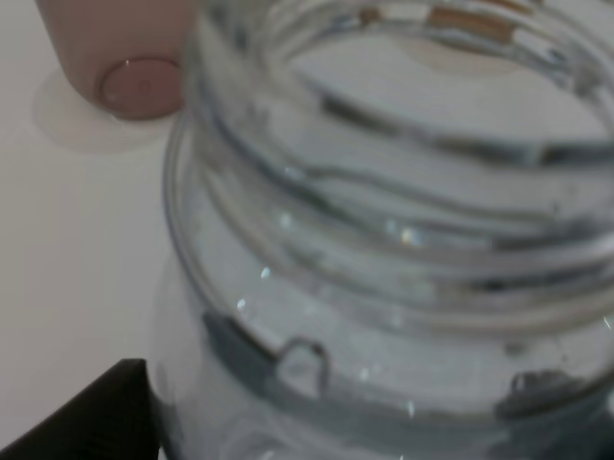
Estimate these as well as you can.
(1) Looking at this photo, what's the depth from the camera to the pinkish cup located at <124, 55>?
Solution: 24.3 cm
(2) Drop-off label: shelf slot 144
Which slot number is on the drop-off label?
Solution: The label gives slot 144.
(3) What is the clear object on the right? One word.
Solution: Jar
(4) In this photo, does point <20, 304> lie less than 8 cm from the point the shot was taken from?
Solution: no
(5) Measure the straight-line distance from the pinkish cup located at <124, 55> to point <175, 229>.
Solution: 7.9 cm
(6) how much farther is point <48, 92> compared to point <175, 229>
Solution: 4.7 cm
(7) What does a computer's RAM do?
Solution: RAM temporarily holds the data and programs a computer is currently using.
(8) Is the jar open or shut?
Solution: The jar is open, with no lid on it.
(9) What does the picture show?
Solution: A clear glass jar fills much of a close-up view, with part of a pinkish object behind it on a white surface.
